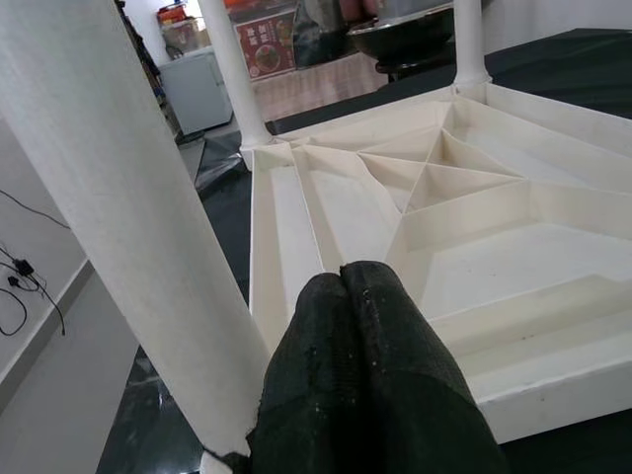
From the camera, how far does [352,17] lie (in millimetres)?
1405

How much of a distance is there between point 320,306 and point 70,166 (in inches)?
2.29

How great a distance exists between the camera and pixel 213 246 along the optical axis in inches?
3.69

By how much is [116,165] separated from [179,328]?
0.04 metres

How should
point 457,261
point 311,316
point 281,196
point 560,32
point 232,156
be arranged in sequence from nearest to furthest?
point 311,316 → point 457,261 → point 281,196 → point 232,156 → point 560,32

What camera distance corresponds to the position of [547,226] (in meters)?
0.29

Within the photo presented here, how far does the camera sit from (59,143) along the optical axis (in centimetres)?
8.1

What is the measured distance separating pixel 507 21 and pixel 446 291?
1088mm

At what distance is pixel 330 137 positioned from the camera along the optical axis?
54.9 cm

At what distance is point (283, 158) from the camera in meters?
0.55

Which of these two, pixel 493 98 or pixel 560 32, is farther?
pixel 560 32

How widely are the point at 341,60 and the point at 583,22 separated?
75.1 centimetres

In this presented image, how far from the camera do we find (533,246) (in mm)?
272

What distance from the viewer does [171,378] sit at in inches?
3.45

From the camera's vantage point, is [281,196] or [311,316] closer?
[311,316]

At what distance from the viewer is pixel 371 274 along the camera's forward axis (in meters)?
0.09

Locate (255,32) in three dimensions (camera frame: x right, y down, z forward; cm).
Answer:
(-22.6, -68.9, 136.8)

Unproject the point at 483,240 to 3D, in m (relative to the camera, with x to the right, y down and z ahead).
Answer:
(0.115, 0.003, 0.291)

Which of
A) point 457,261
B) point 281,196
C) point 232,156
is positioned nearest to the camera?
point 457,261

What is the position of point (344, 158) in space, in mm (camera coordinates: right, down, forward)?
(25, -88, 460)

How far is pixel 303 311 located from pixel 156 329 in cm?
3.4

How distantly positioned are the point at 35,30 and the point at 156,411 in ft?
0.78

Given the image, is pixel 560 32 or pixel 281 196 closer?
pixel 281 196
